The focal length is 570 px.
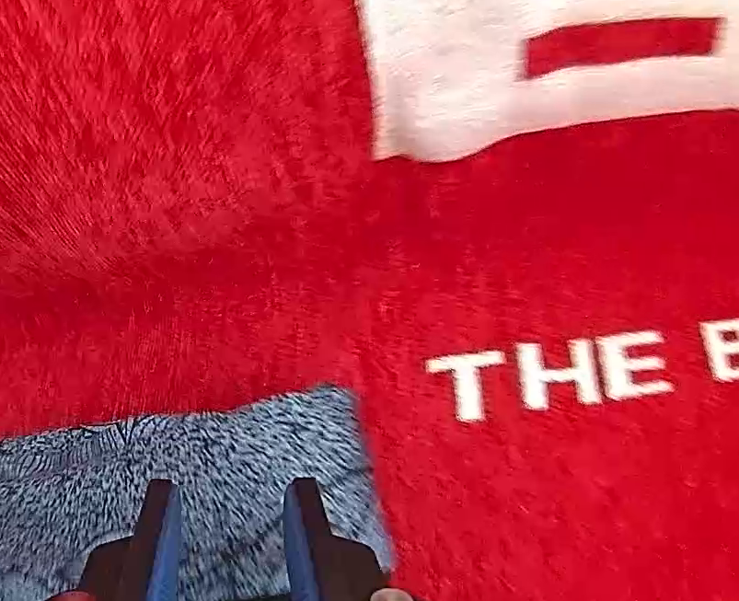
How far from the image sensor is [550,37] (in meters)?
0.14

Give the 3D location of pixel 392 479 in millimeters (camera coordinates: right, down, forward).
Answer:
(9, 59, 186)

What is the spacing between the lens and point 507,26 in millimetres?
134

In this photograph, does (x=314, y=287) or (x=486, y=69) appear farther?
(x=314, y=287)

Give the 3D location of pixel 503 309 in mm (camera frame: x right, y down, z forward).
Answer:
(51, 3, 211)

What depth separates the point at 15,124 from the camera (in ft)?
0.42

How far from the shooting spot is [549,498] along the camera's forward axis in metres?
0.18

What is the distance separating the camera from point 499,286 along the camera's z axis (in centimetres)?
21.5

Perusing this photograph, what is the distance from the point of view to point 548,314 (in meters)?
0.21

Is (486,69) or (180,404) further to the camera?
(180,404)

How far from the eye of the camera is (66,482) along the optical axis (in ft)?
0.51

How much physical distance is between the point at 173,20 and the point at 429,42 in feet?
0.21

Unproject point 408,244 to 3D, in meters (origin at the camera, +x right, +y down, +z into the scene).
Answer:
(0.015, -0.021, 0.212)

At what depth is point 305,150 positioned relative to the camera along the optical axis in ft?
0.52

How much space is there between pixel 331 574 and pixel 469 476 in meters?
0.11

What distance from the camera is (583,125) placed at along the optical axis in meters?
0.17

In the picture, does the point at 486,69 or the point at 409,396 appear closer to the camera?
the point at 486,69

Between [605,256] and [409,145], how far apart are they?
10.1 centimetres

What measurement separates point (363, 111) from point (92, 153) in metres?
0.08

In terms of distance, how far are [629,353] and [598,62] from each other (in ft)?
0.35

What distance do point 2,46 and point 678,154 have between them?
21.6 cm
